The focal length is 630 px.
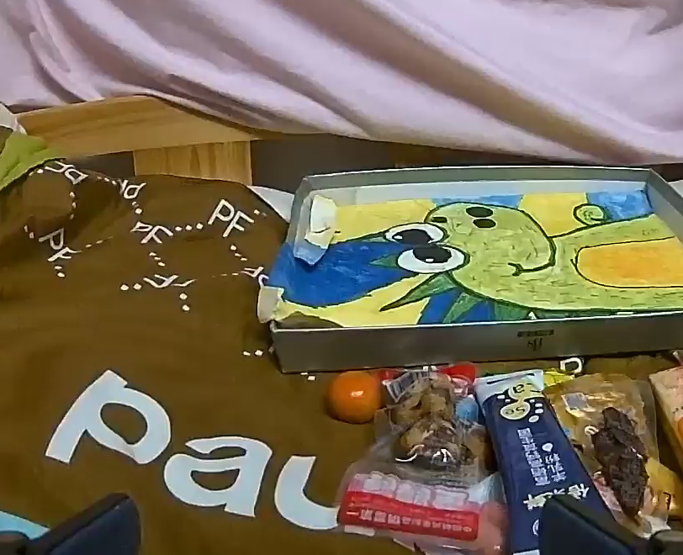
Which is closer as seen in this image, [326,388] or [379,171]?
[326,388]

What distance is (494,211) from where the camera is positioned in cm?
57.1

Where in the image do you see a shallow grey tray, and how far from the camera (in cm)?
(512, 344), 38.2 cm

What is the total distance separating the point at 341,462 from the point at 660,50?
0.58 m

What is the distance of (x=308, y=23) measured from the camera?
1.799 ft

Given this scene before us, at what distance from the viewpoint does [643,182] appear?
0.57m

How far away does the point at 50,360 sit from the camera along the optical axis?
302 mm

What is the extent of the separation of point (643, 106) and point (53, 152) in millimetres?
562

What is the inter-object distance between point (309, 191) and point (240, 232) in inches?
4.24

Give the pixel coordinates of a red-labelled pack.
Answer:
(410, 508)

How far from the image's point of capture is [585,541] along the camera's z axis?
0.337 ft

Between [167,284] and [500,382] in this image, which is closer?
[500,382]

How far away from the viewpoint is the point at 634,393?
326 millimetres

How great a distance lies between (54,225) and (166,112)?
20.2 centimetres

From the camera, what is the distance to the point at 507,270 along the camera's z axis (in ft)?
1.59

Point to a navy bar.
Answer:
(528, 462)

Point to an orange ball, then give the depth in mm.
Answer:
[352,396], 351 mm

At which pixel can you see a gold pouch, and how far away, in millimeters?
(622, 453), 272 millimeters

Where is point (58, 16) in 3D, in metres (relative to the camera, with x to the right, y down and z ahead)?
(-0.292, -0.281, 0.565)

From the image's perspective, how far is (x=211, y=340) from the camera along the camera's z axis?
0.39 meters

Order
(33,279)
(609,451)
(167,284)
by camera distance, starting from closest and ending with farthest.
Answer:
1. (609,451)
2. (33,279)
3. (167,284)

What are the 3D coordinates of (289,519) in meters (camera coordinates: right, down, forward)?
(-0.022, 0.102, 0.250)
